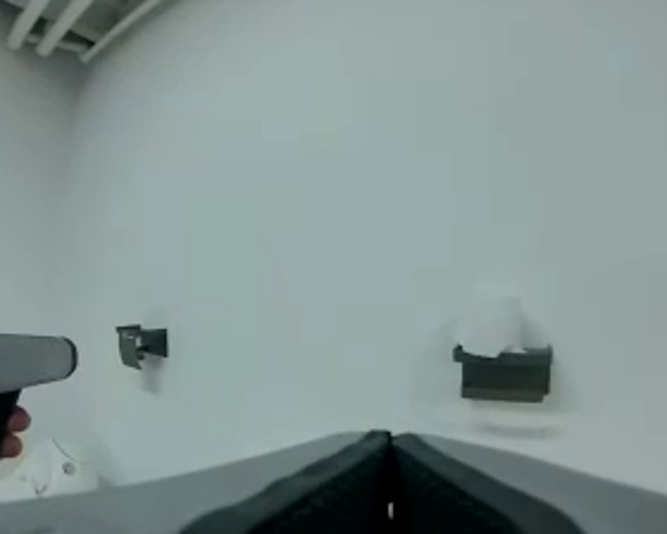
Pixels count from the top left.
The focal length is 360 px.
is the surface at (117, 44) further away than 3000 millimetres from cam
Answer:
No
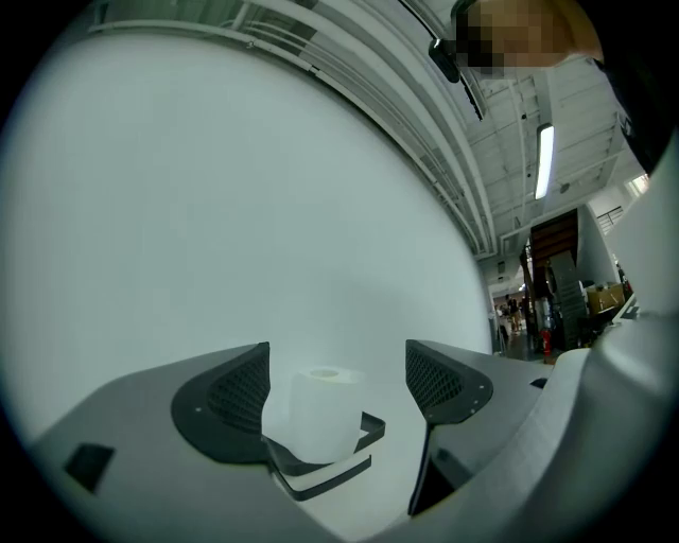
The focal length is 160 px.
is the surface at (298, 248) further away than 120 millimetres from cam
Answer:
Yes
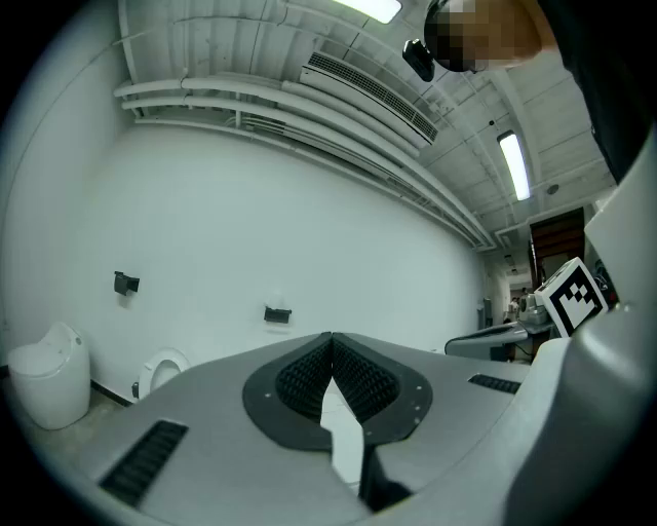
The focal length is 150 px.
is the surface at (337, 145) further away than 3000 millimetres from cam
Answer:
No
